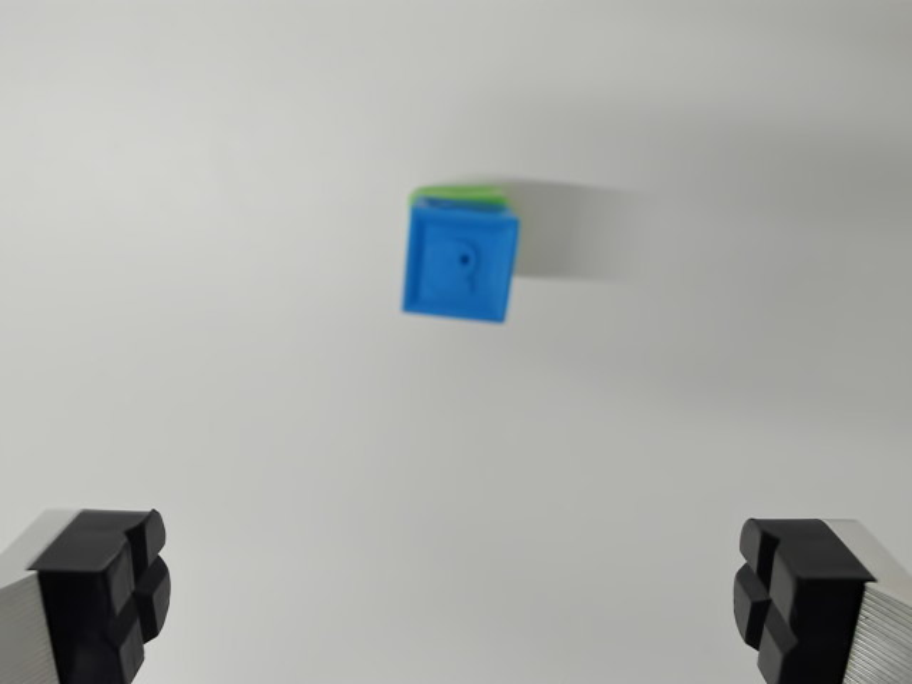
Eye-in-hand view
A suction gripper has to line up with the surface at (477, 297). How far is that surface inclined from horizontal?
6 degrees
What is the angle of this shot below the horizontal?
74 degrees
